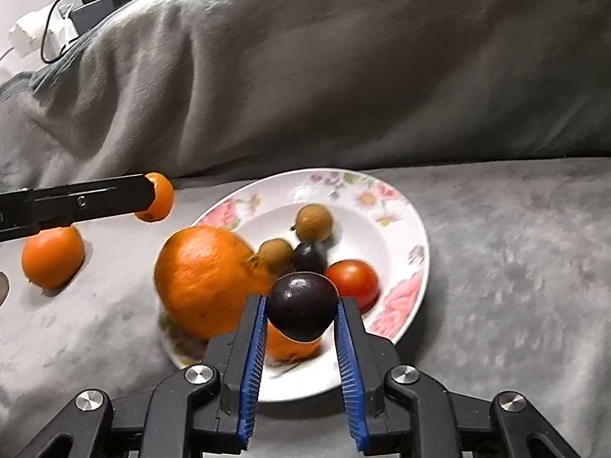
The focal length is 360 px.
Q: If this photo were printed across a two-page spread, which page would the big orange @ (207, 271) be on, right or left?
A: left
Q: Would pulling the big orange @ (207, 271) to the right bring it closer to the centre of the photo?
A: yes
